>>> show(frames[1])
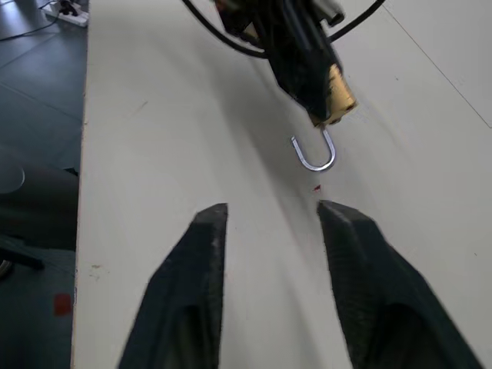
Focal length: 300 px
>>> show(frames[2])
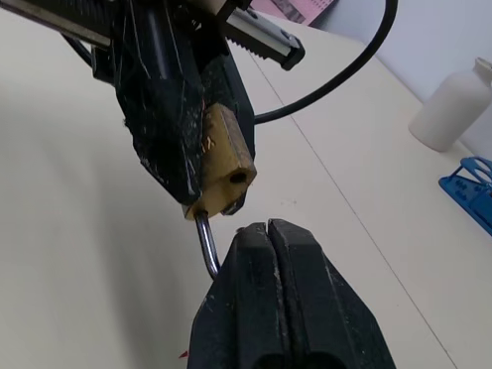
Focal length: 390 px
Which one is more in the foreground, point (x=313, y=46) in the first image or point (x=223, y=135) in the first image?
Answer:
point (x=313, y=46) in the first image
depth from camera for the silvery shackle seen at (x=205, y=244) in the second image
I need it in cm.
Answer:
10.4
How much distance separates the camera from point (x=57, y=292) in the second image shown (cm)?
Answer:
22.5
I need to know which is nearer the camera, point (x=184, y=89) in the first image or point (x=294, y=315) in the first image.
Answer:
point (x=294, y=315) in the first image
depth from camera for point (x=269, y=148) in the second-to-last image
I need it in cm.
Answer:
24.1
